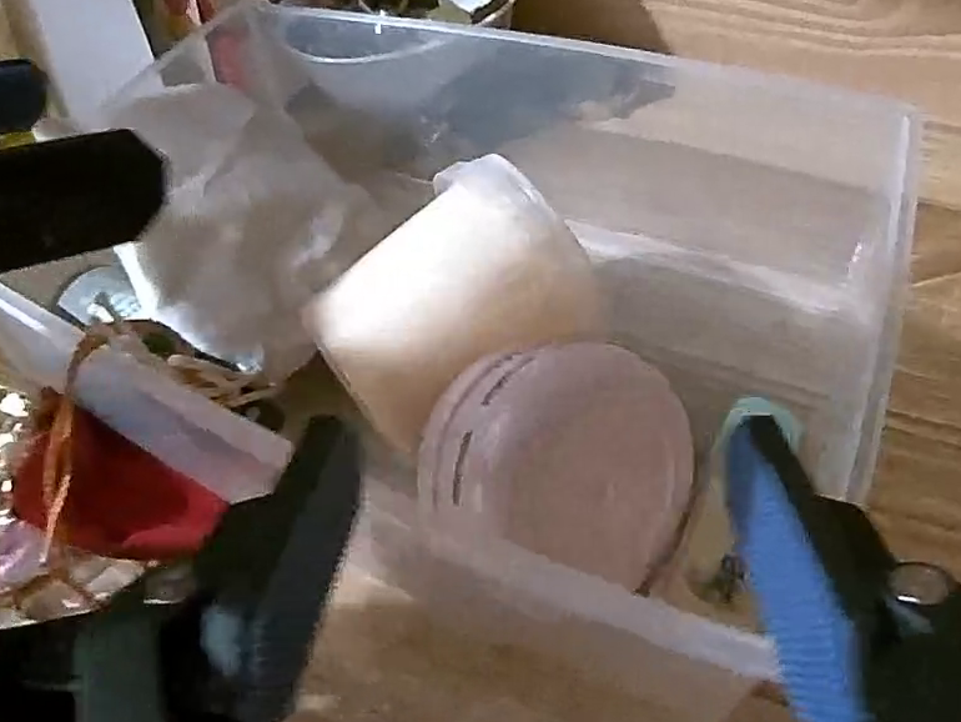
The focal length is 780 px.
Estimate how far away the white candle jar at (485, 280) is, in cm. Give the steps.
Real size ≈ 6.7 cm
Edge pixels: (339, 378), (566, 227)
Size in pixels = √((566 − 339)² + (378 − 227)²) = 273 px
Depth = focal length × real size / size in pixels = 780 × 6.7 / 273 = 19.1 cm
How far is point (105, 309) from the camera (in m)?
0.210
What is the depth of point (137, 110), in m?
0.219
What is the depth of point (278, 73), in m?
0.306
